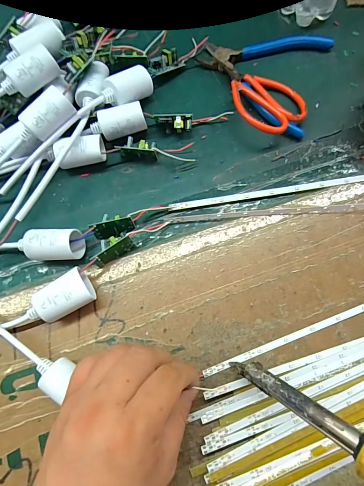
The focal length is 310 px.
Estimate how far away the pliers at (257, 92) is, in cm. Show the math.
Opposite edges: (204, 47), (333, 47)
Actual size across the line of sight: about 13.8 cm
Size in the image = 333 - 204 = 129 px
Distance from the camera = focal length * actual size / size in the image = 310 * 13.8 / 129 = 33.2 cm
